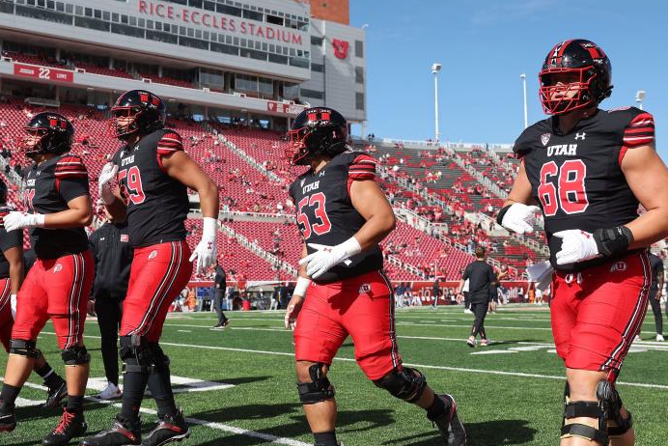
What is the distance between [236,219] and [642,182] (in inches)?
1472

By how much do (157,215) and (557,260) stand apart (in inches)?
113

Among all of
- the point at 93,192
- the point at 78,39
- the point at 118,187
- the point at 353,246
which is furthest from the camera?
the point at 78,39

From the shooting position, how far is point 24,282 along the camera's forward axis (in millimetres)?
5972

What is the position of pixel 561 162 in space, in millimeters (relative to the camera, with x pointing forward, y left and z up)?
(3690, -1123, 298)

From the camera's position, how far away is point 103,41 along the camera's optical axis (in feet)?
154

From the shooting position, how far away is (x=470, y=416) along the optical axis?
627 centimetres

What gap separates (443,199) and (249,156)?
13.5 m

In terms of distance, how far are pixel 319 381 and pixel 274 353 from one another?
7.90 metres

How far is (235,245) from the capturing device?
37.2 metres

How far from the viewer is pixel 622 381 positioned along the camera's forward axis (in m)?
8.25

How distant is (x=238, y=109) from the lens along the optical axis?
53638 millimetres

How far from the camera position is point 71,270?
568 centimetres

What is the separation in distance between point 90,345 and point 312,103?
4474 cm

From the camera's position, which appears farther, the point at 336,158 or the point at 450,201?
the point at 450,201

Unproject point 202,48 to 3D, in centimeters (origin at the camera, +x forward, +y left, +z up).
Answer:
(5108, 903, 1195)

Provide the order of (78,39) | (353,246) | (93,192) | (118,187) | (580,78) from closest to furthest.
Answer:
(580,78) < (353,246) < (118,187) < (93,192) < (78,39)

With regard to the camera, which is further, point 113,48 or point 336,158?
point 113,48

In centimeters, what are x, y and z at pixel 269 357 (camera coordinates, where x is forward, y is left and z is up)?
(1160, 99, -208)

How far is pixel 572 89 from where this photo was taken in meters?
3.63

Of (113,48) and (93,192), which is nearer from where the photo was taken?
(93,192)

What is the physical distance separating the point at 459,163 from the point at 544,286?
55082 millimetres

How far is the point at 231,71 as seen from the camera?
5360 cm
